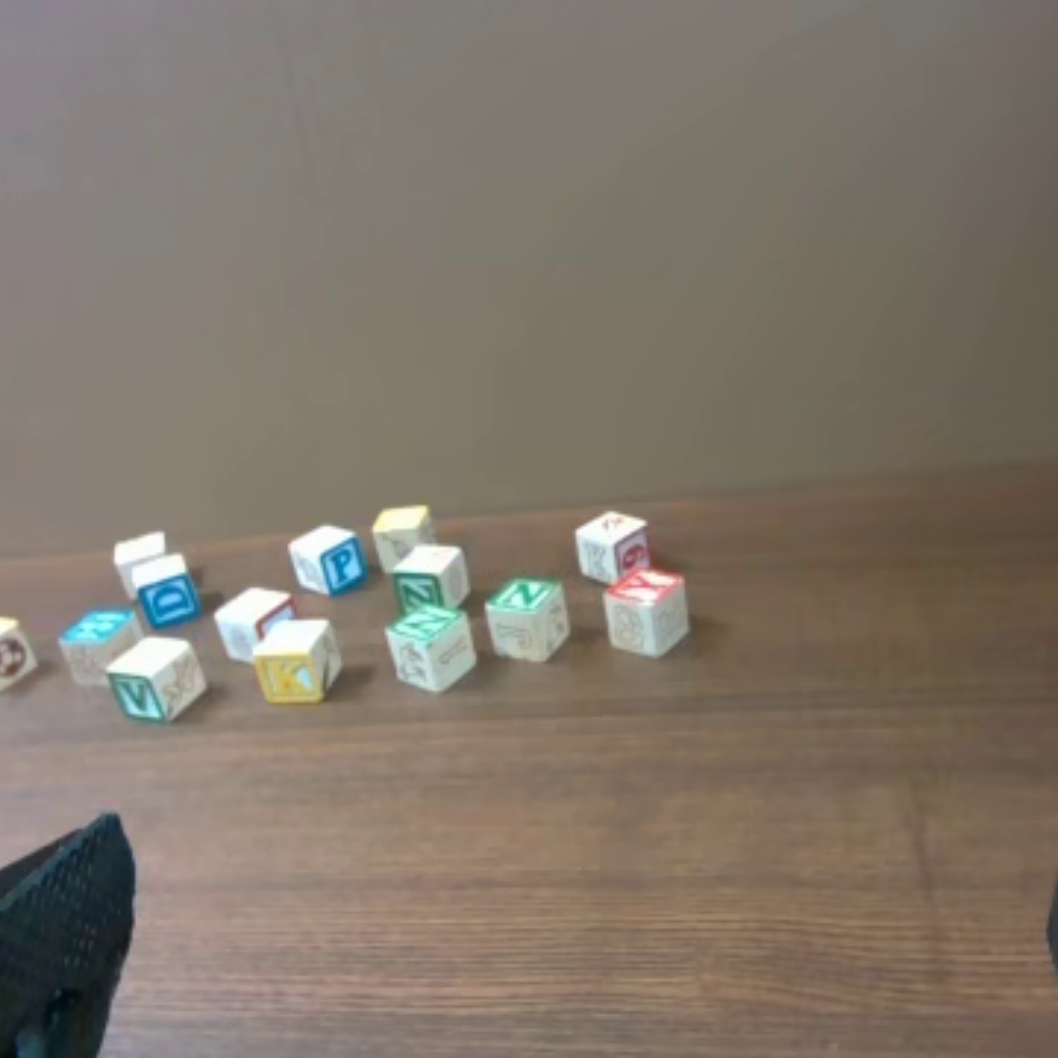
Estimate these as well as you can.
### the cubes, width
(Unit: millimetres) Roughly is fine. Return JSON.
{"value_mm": 41}

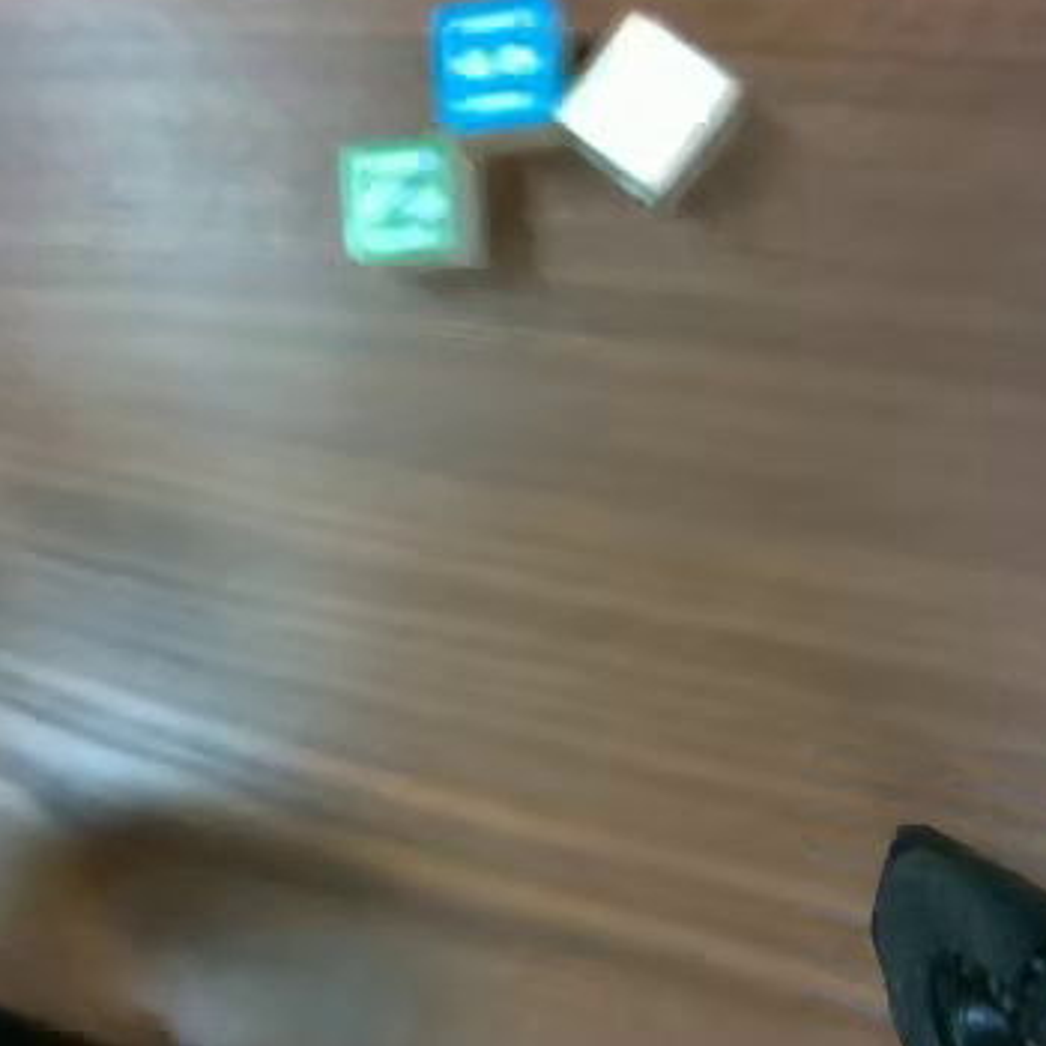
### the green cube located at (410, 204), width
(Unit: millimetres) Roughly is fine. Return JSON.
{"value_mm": 37}

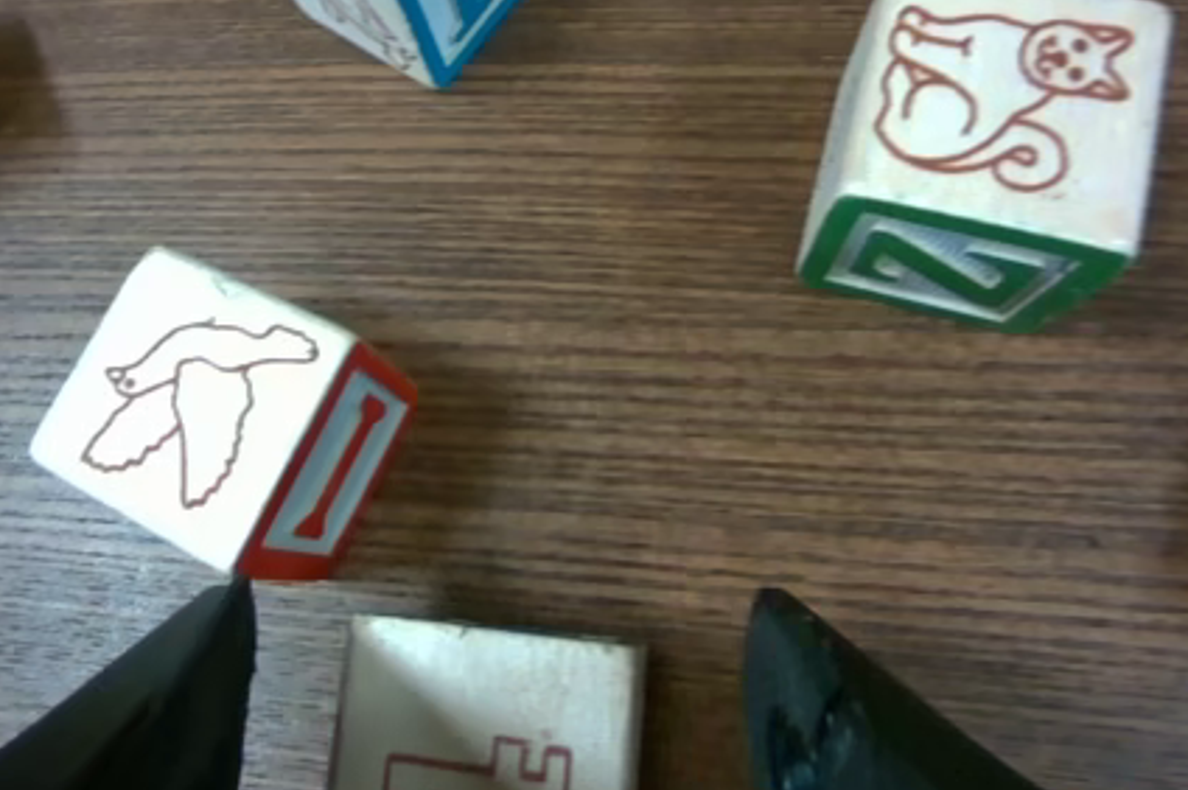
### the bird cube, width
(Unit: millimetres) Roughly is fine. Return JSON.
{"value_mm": 40}

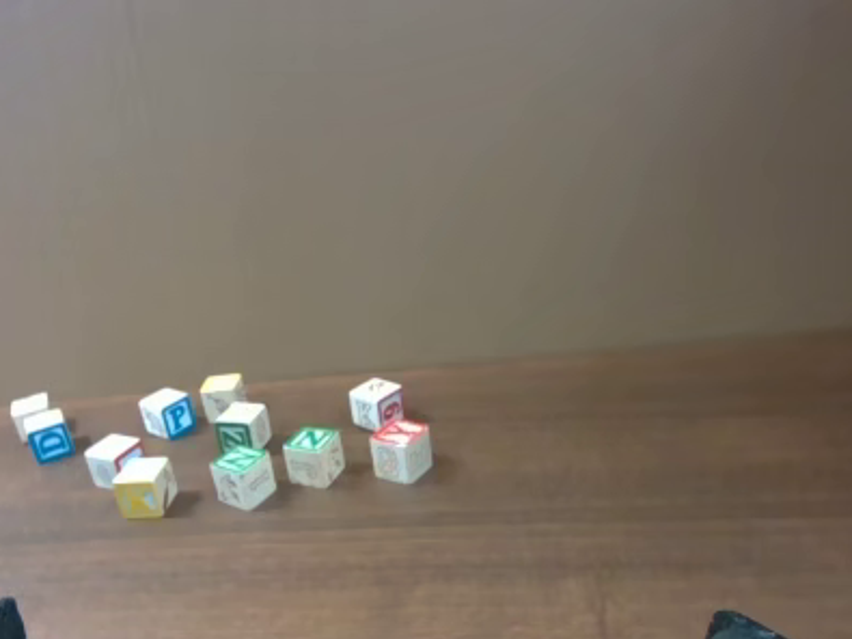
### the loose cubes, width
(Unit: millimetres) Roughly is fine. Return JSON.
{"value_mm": 40}

